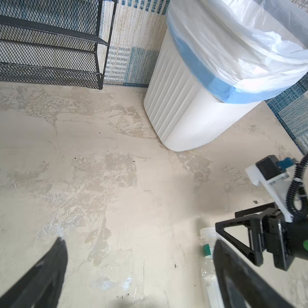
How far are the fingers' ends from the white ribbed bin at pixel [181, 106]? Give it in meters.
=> 0.310 meters
